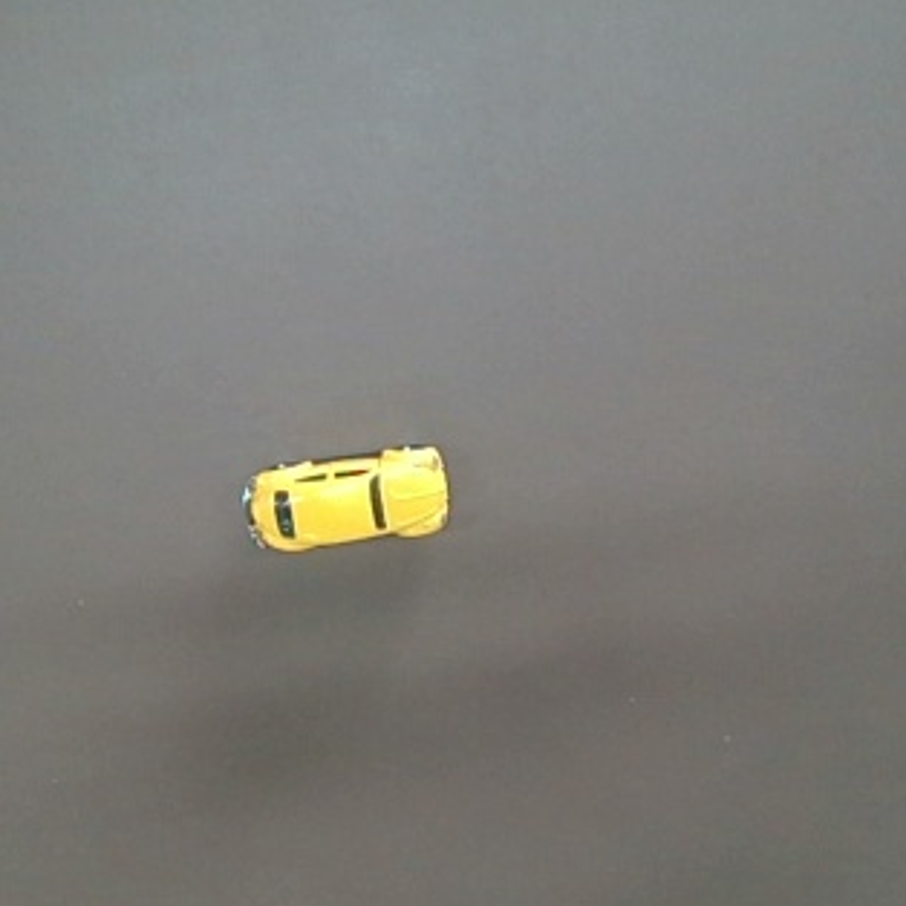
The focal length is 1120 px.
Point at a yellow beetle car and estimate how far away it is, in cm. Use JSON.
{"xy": [313, 503], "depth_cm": 58.9}
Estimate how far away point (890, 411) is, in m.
0.608
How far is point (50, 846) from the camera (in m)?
0.664
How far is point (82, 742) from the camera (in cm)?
65.1
